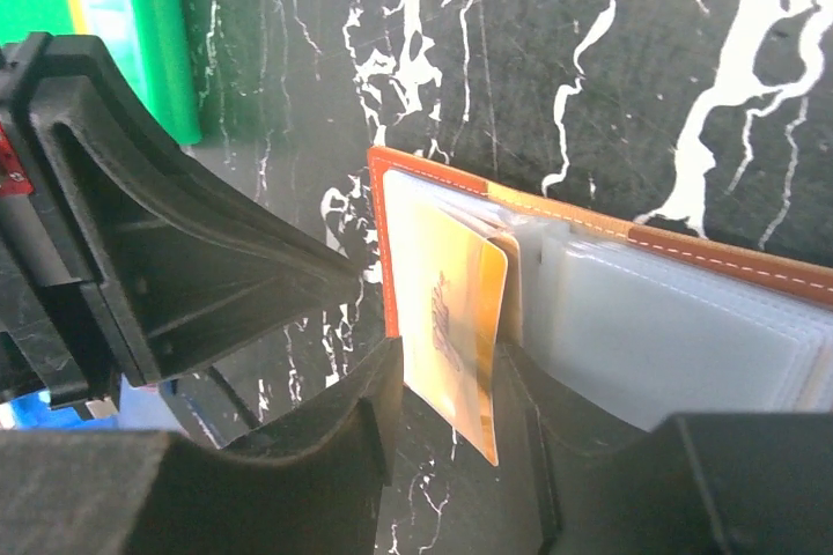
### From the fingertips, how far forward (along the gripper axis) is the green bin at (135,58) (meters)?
The forward offset of the green bin at (135,58) from the gripper's fingertips along the tool axis is 0.158m.

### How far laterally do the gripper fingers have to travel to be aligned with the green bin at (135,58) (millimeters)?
Measured sideways from the fingers, the position of the green bin at (135,58) is 144mm to the left.

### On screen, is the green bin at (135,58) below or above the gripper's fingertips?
The green bin at (135,58) appears above the gripper's fingertips in the picture.

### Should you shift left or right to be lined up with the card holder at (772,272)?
Horizontally, the card holder at (772,272) is offset from the gripper to the right.

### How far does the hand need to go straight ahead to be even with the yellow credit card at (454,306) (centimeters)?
For the fingertips to be even with the yellow credit card at (454,306), the arm must advance 1.1cm.

